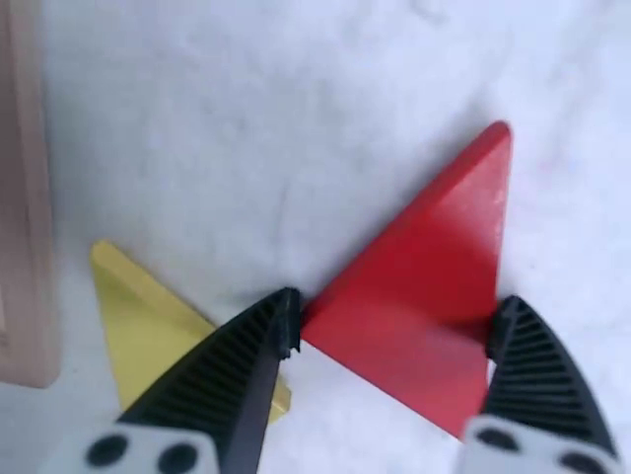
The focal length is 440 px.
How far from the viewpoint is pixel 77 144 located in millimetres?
98

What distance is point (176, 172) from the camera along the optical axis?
0.100 m

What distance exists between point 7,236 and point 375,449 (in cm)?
11.9

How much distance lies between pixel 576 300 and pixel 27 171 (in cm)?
13.3

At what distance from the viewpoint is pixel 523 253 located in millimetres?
106

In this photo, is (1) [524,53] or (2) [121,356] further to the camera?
(2) [121,356]

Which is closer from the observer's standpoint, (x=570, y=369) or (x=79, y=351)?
(x=570, y=369)

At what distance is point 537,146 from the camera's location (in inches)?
3.69

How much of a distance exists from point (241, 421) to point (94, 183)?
0.062m

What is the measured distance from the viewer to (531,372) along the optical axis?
9.1 centimetres

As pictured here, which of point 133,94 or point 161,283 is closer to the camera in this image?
point 133,94

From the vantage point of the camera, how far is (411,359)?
0.115 meters

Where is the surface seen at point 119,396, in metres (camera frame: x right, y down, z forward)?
(-0.060, 0.046, 0.129)

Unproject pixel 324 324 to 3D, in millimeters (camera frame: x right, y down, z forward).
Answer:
(0, 22, 112)

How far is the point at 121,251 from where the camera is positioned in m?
0.110

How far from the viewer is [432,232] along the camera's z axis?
9.8 centimetres

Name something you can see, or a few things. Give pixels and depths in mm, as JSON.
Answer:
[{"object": "tray", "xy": [20, 197], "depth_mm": 101}, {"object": "yellow triangle", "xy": [148, 326], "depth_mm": 114}, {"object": "table", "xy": [296, 99], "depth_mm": 91}, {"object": "red triangle", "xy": [424, 296], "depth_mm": 106}]

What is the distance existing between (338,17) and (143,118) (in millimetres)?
45
